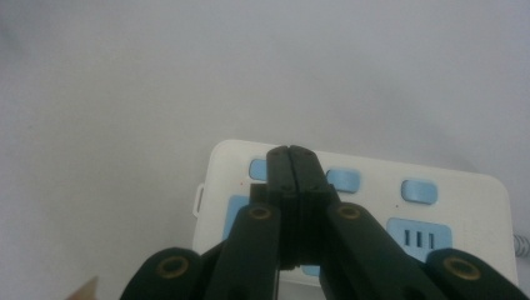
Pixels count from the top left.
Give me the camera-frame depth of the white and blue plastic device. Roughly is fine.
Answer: 14 centimetres.
